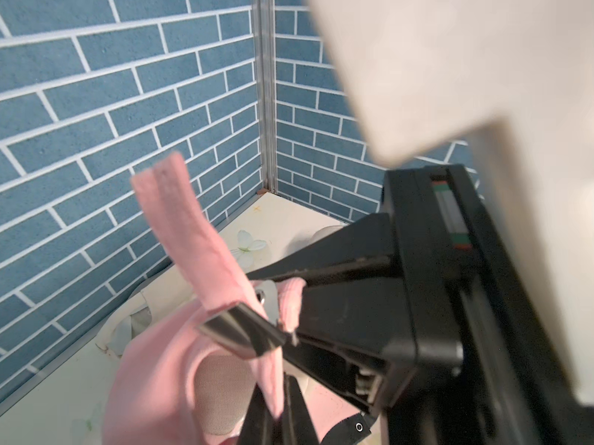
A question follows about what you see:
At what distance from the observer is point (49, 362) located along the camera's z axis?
370mm

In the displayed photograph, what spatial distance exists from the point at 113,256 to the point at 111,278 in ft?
0.138

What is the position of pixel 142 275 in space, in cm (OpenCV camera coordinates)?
(-32.7, 10.5, 49.0)

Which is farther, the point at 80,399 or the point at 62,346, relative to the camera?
the point at 62,346

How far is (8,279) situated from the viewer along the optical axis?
0.295 meters

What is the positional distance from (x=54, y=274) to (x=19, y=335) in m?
0.095

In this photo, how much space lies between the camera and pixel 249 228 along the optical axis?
610 mm

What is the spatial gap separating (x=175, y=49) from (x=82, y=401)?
0.535m

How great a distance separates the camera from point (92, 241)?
382mm

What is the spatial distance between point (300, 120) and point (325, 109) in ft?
0.224

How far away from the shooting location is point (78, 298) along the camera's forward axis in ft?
1.267

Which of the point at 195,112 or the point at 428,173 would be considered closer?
the point at 428,173

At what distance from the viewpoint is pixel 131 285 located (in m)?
0.474

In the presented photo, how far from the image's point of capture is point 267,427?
63mm

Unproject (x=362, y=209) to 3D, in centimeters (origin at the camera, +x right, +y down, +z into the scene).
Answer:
(16.6, -2.8, 67.1)

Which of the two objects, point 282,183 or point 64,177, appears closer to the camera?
point 64,177

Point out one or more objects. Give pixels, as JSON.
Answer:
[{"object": "metal buckle", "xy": [242, 330]}]

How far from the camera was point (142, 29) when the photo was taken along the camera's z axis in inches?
14.08
